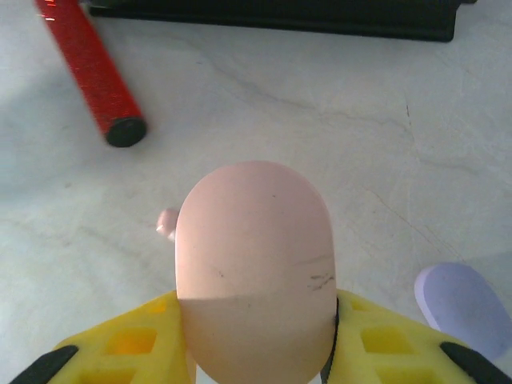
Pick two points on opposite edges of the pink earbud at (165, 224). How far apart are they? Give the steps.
Actual size ~ 2.2 cm
Endpoints: (164, 235), (169, 208)
Apparent size = sqrt((169 - 164)**2 + (235 - 208)**2) = 27 px
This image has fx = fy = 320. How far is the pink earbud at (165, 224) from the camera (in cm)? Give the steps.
Distance = focal length * actual size / apparent size = 320 * 2.2 / 27 = 26.1 cm
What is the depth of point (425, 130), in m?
0.247
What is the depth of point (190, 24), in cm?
31.1
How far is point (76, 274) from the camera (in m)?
0.266
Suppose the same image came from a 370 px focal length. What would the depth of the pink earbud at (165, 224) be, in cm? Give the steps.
Distance = focal length * actual size / apparent size = 370 * 2.2 / 27 = 30.1 cm
